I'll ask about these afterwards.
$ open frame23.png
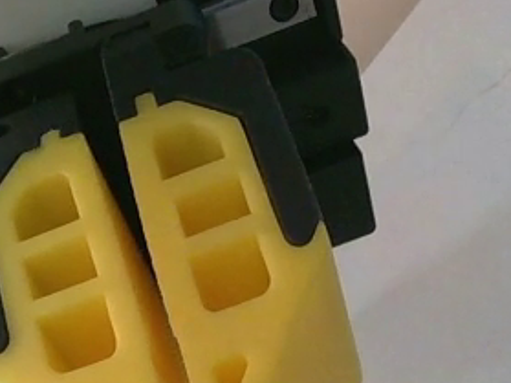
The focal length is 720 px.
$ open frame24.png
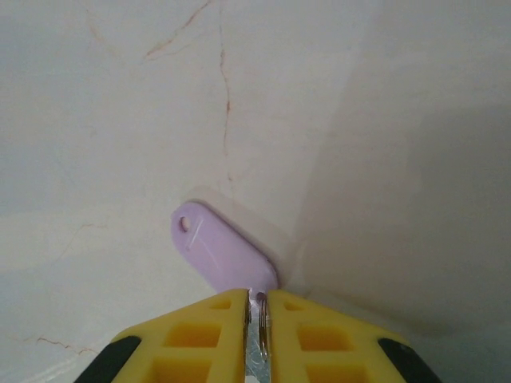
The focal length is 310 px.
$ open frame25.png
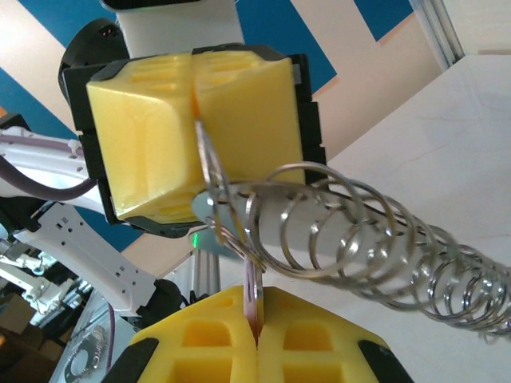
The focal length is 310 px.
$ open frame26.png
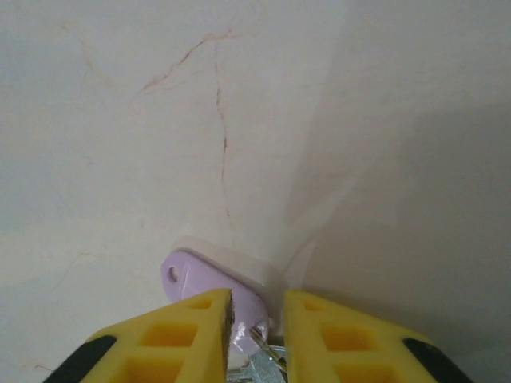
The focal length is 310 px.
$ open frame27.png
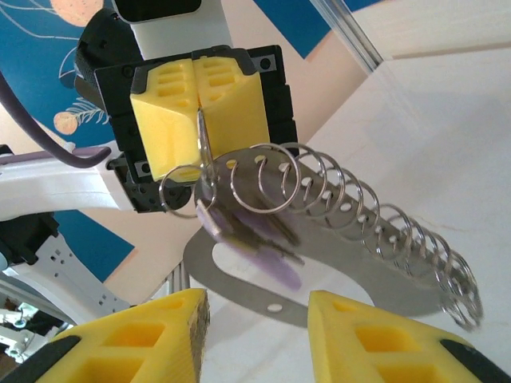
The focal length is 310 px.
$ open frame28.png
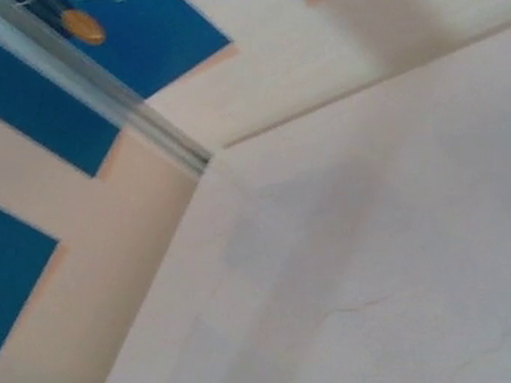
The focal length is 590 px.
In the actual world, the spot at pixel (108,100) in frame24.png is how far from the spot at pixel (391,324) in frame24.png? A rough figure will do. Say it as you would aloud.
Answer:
one hundred thirty-five millimetres
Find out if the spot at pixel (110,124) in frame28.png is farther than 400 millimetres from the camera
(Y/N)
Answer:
Y
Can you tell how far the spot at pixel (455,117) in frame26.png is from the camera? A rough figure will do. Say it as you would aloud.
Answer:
seventy millimetres
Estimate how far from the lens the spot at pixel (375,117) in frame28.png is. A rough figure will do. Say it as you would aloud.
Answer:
six hundred forty-seven millimetres
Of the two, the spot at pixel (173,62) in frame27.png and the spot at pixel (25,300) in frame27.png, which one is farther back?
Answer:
the spot at pixel (25,300) in frame27.png
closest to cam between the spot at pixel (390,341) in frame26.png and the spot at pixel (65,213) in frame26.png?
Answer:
the spot at pixel (390,341) in frame26.png
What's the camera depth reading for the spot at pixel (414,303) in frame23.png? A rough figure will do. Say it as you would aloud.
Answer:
four hundred seventy-four millimetres
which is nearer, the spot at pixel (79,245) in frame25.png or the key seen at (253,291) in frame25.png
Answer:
the key seen at (253,291) in frame25.png
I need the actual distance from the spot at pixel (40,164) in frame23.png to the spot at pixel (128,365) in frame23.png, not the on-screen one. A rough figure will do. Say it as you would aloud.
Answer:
thirty-nine millimetres
